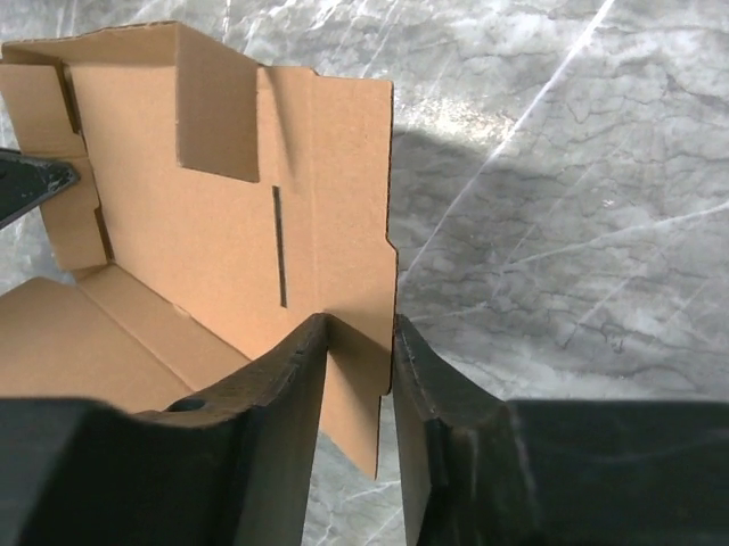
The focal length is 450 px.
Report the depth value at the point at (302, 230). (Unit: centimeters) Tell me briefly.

About 14.8 centimeters from the camera.

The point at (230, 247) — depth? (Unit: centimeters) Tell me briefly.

Approximately 19.7 centimeters.

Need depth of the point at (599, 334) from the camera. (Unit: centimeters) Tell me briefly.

Around 18.8 centimeters.

